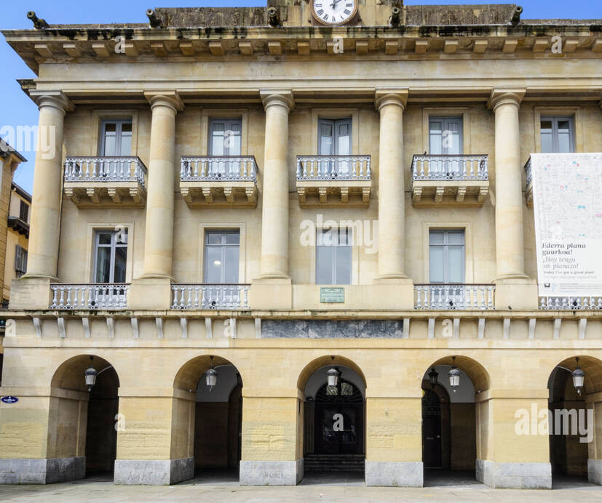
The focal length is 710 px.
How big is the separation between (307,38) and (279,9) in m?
2.16

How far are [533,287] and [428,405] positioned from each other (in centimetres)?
818

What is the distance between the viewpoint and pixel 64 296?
25.3 meters

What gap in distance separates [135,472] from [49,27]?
53.2 feet

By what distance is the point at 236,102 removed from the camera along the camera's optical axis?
27.0 metres

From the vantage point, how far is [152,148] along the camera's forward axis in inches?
1025

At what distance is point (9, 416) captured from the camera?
78.7 ft

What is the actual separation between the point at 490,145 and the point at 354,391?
11.3 meters

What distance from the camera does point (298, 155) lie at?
86.4 feet

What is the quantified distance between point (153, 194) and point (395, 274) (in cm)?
897

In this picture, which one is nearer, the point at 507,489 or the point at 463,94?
the point at 507,489

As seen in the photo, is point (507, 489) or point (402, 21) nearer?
point (507, 489)

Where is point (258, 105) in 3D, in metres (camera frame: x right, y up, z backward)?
(-1.60, 5.53, -27.06)

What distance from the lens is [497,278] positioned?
24075mm

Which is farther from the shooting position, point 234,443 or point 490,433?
point 234,443

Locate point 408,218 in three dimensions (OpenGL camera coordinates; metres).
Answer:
(3.92, 1.21, -25.83)

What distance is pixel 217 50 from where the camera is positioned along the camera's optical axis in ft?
85.3

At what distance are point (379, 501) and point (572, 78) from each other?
16.5 m

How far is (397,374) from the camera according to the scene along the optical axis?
23.0 meters

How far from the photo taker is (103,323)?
24.3m

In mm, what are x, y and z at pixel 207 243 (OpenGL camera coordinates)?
(-3439, 305, -26600)
